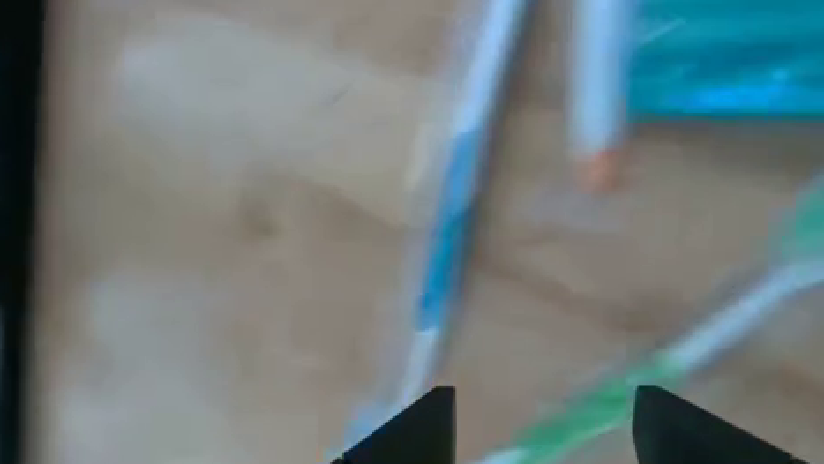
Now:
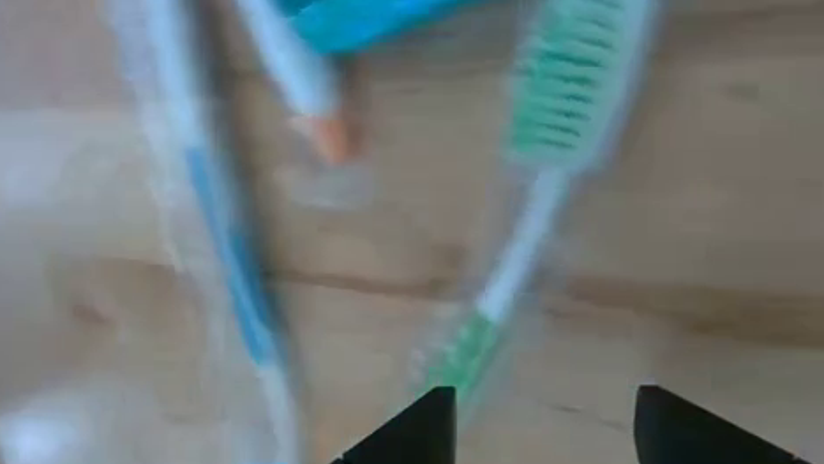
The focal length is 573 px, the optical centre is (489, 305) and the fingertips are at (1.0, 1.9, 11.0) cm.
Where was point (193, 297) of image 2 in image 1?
[394, 251]
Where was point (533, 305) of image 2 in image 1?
[722, 368]
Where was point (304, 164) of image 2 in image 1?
[547, 184]
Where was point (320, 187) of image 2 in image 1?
[551, 206]
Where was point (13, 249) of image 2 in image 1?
[221, 149]
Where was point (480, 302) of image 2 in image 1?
[670, 349]
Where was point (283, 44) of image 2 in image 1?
[604, 87]
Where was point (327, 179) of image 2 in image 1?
[565, 202]
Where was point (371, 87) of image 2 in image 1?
[652, 149]
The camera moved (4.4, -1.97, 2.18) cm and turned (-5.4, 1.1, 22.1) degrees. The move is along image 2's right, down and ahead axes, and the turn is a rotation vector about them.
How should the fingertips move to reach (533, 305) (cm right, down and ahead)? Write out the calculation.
Same point in image 1: (722, 368)
Lens distortion: small
With the camera's turn undone = (722, 368) rotated by (5.4, -1.1, -22.1) degrees = (706, 225)
Parallax in x = 706 - 533 = 173 px
Pixels from centre = 706 - 489 = 217 px
Depth = (focal length × move right - pixels from centre × move ahead) / parallax = (573 × 4.4 - 217 × 2.18) / 173 = (2521.2 - 473.06) / 173 = 2048.14 / 173 = 11.8 cm
Right of the camera = (x - centre x) × depth / focal length = (533 - 489) × 11.8 / 573 = 0.9 cm
Down from the camera = (y - centre y) × depth / focal length = (305 - 305) × 11.8 / 573 = 0.0 cm
From the fingertips = (right, down, depth) - fingertips = (0.9, 0.0, 11.8) - (1.0, 1.9, 11.0) = (-0.1, -1.9, 0.8) cm
Would closing now pinch that exact spot? maybe
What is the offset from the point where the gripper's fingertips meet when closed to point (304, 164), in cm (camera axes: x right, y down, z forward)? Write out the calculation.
Same point in image 1: (547, 184)
Lens distortion: small
With the camera's turn undone = (547, 184) rotated by (5.4, -1.1, -22.1) degrees = (476, 116)
Parallax in x = 476 - 304 = 172 px
Pixels from centre = 476 - 489 = -13 px
Depth = (focal length × move right - pixels from centre × move ahead) / parallax = (573 × 4.4 - (-13) × 2.18) / 172 = (2521.2 - (-28.34)) / 172 = 2549.54 / 172 = 14.8 cm
Right of the camera = (x - centre x) × depth / focal length = (304 - 489) × 14.8 / 573 = -4.8 cm
Down from the camera = (y - centre y) × depth / focal length = (164 - 305) × 14.8 / 573 = -3.6 cm
From the fingertips = (right, down, depth) - fingertips = (-4.8, -3.6, 14.8) - (1.0, 1.9, 11.0) = (-5.8, -5.5, 3.8) cm
Would closing now pinch that exact spot? no
